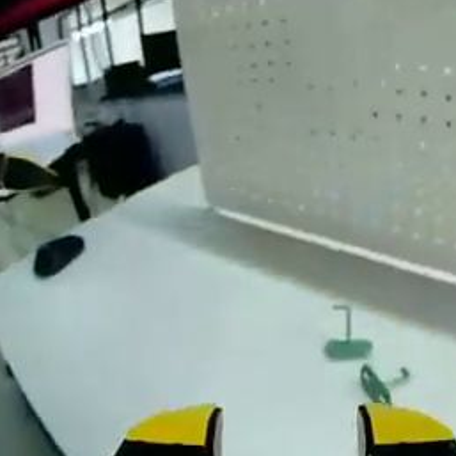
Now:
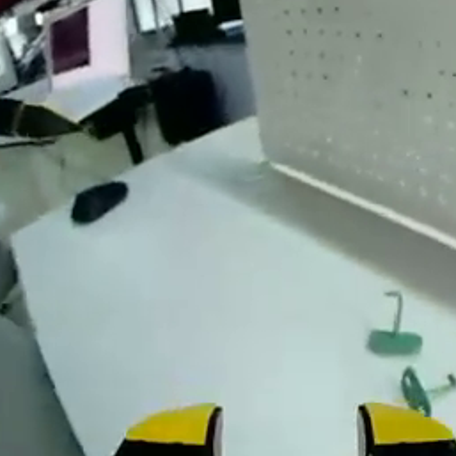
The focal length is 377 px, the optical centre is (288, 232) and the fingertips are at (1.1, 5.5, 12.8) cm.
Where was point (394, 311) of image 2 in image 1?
[344, 322]
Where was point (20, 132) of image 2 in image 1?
[6, 184]
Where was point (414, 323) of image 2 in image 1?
[362, 331]
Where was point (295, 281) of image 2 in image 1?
[250, 308]
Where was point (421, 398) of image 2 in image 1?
[380, 389]
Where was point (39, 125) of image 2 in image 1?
[23, 177]
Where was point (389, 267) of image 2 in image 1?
[333, 287]
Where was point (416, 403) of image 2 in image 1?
[375, 394]
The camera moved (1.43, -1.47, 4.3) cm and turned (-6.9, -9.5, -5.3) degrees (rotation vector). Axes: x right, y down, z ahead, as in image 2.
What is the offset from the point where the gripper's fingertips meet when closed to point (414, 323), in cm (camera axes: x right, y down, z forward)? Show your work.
In image 1: (362, 331)
Lens distortion: significant, but it mostly cancels in the depth
With the camera's turn undone = (362, 331) rotated by (6.9, 9.5, 5.3) degrees = (419, 296)
Disparity in y = 296 - 323 = -27 px
Pixels from centre = 296 - 232 = 64 px
Depth = (focal length × move down - pixels from centre × move ahead) / disparity = (377 × (-1.47) - 64 × 4.3) / (-27) = (-554.19 - 275.2) / (-27) = -829.39 / (-27) = 30.7 cm
Right of the camera ≈ 10.9 cm
Down from the camera ≈ 7.9 cm
From the fingertips = (right, down, depth) - fingertips = (10.9, 7.9, 30.7) - (1.1, 5.5, 12.8) = (9.8, 2.4, 17.9) cm
Would the fingertips close on that exact spot? no
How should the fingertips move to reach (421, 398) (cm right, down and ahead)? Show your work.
In image 1: (380, 389)
Lens distortion: too large to triangulate
Estimated depth ≈ 22.5 cm
Right of the camera ≈ 8.9 cm
Down from the camera ≈ 11.2 cm
From the fingertips = (right, down, depth) - fingertips = (8.9, 11.2, 22.5) - (1.1, 5.5, 12.8) = (7.8, 5.7, 9.7) cm
Would the fingertips close on that exact spot? no
